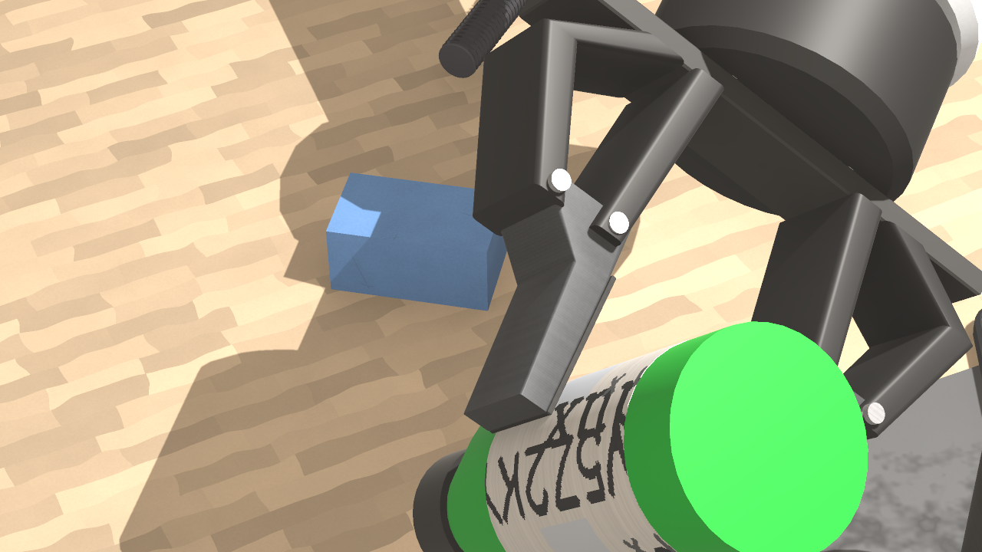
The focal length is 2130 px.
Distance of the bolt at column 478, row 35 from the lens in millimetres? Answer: 804 mm
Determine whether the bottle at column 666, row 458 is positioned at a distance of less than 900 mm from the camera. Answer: yes
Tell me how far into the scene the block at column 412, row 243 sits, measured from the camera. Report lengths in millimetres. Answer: 709 mm
